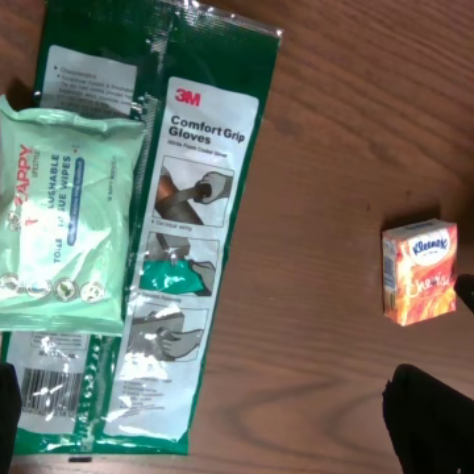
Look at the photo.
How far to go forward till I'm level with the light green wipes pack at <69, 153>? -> ~5.9 in
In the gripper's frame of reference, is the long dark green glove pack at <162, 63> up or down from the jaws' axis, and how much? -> 2.1 in up
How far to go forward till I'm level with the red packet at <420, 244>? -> ~8.7 in
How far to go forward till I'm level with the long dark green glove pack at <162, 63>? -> ~7.8 in
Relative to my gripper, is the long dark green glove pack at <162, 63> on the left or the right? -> left
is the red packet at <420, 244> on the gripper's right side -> yes
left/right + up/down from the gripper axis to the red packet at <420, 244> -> 6.6 in to the right and 3.0 in down
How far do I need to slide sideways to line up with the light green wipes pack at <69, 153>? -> 2.7 in to the left
